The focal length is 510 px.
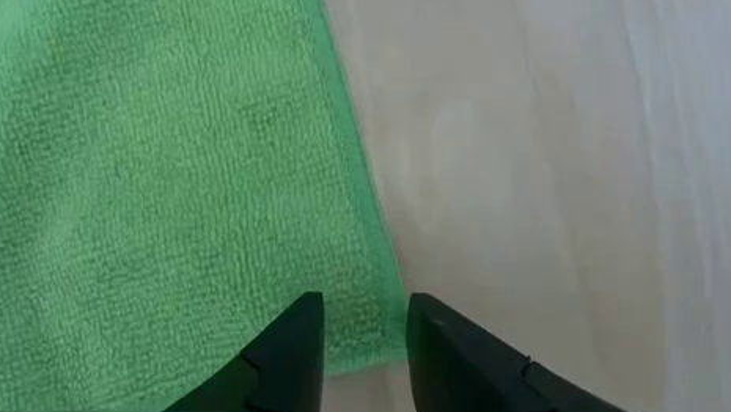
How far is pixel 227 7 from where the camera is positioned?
0.416 ft

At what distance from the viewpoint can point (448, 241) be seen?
0.396 ft

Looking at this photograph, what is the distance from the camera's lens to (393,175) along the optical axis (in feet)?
0.40

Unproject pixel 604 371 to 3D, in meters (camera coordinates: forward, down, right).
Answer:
(0.116, 0.037, 0.053)

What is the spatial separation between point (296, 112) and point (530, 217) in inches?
2.36

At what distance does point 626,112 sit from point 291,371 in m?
0.10

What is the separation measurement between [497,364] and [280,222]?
2.48 inches

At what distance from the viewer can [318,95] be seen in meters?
0.12

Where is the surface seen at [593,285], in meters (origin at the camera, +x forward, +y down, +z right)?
(0.118, 0.018, 0.051)

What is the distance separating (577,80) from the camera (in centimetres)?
12.4

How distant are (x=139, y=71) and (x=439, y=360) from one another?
0.10 m

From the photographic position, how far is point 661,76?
12.3 centimetres

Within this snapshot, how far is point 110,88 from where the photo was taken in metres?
0.12

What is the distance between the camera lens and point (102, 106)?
0.400ft

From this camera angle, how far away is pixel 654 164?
12.0cm

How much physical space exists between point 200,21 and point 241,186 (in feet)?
0.14

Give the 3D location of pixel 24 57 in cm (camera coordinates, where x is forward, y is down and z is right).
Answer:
(12.1, -3.7, -8.5)

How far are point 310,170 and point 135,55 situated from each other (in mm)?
53
